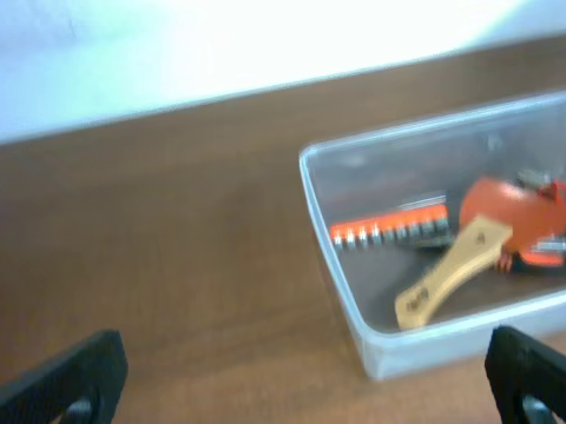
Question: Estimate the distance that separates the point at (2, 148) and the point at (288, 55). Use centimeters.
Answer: Roughly 44.0cm.

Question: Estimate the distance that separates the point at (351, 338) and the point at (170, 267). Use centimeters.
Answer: Roughly 19.2cm.

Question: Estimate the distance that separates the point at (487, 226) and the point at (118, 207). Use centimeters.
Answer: Roughly 39.7cm.

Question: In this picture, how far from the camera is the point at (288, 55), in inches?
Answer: Roughly 22.8in.

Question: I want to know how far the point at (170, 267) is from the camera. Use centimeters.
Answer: Roughly 39.0cm.

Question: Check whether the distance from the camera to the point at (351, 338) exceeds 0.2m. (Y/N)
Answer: Y.

